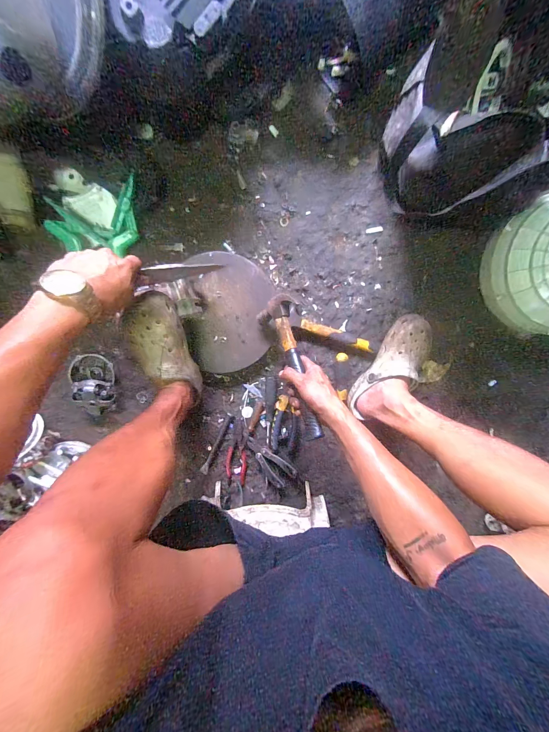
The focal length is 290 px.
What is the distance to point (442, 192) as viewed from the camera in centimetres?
61.1

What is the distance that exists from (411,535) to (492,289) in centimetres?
57.5

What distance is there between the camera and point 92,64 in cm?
38.0

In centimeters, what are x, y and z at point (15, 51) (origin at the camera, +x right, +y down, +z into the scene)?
(-29.8, -36.2, 33.2)

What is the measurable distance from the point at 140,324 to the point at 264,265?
1.023 feet

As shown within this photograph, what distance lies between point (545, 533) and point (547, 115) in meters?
0.623

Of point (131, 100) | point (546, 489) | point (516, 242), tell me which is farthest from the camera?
point (516, 242)

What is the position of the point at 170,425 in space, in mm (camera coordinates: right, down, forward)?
(-163, 92, 450)

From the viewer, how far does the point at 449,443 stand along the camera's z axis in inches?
18.80

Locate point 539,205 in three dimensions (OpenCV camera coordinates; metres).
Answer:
(0.540, -0.327, 0.588)

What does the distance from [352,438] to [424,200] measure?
54.3cm

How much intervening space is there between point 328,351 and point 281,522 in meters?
0.388

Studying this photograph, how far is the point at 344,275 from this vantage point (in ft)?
2.212

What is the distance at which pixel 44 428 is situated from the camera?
0.626 m

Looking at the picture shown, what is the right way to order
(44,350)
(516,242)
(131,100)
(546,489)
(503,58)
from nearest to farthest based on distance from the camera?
(44,350)
(546,489)
(503,58)
(131,100)
(516,242)

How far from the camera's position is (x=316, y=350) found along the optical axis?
27.51 inches

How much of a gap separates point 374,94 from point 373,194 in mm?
175

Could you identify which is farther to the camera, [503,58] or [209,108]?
[209,108]

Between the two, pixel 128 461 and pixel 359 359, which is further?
pixel 359 359

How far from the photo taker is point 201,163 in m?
0.620

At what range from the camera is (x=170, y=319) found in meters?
0.492

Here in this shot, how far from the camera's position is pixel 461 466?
44.9 centimetres

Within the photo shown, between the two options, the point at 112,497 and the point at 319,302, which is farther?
the point at 319,302
